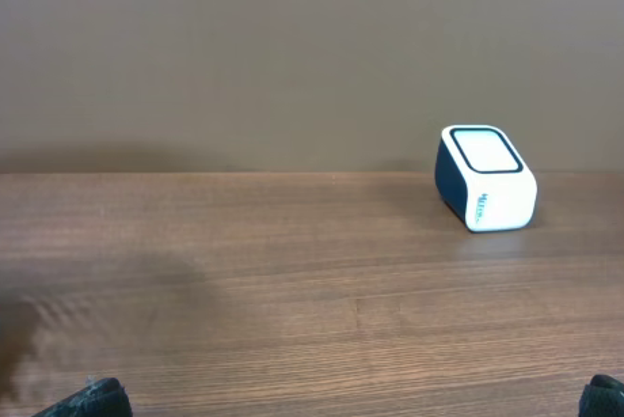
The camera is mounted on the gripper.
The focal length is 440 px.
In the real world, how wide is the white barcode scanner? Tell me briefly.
To grasp the white barcode scanner, the gripper must open about 11.3 cm.
